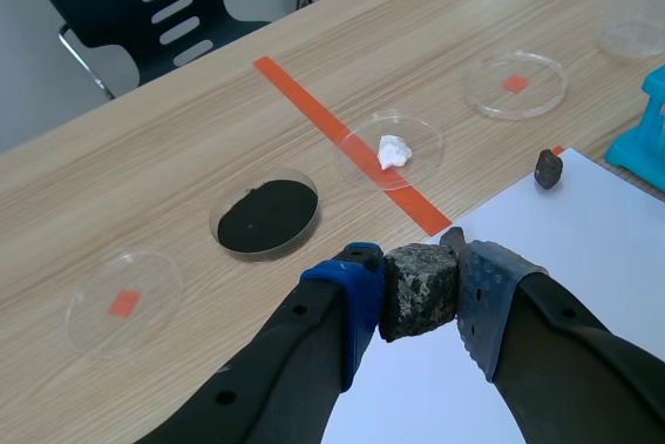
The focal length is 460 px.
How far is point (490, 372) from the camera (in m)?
0.128
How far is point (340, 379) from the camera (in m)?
0.124
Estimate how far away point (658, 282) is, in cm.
28.9
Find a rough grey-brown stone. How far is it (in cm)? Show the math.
Position in the image: (413, 302)
Endpoints: (417, 334), (423, 243)
Size in the image = sqrt((423 - 417)^2 + (334 - 243)^2) = 91 px
True size ≈ 3.0 cm
Distance = focal length * true size / size in the image = 460 * 3.0 / 91 = 15.2 cm
